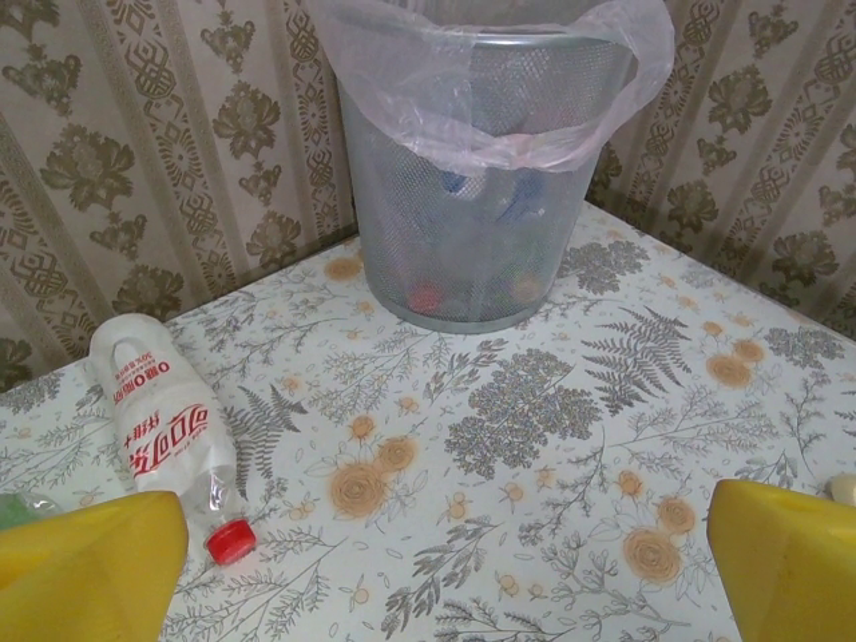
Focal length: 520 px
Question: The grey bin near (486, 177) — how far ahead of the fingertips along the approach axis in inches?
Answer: 12.6 inches

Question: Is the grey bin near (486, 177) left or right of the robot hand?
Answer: right

